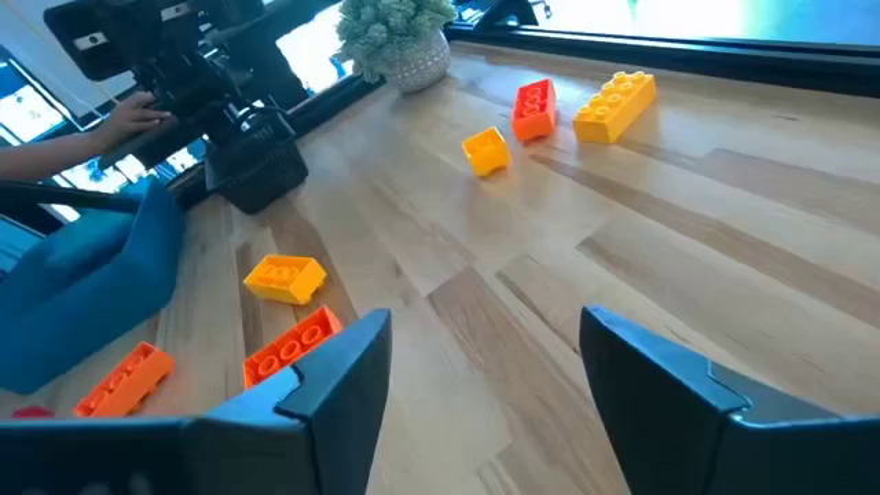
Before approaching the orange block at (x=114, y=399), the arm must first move 25.9 cm left and 16.5 cm down.
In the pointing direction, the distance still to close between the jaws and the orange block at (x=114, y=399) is 17.0 cm.
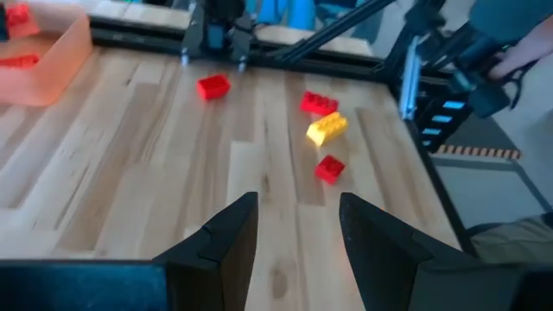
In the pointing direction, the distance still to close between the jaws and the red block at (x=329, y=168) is 27.2 cm.
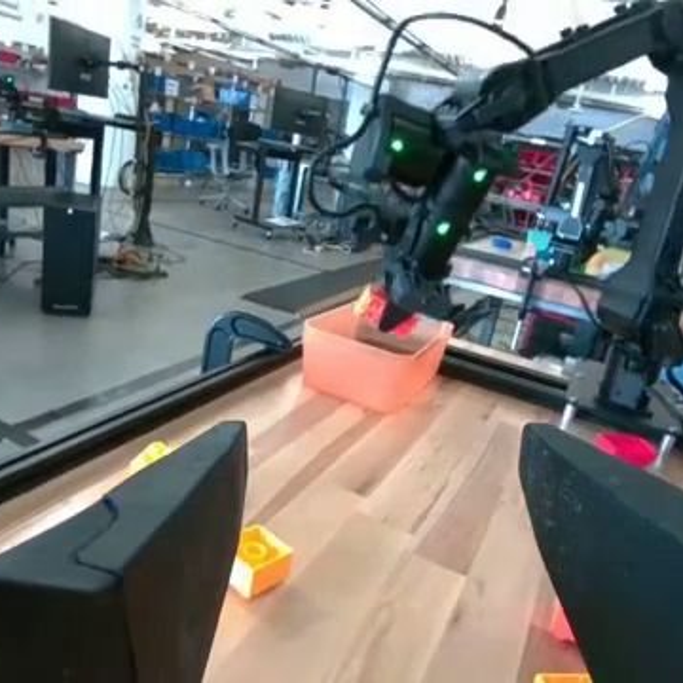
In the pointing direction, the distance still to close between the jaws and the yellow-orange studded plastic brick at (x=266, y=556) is 20.2 cm.
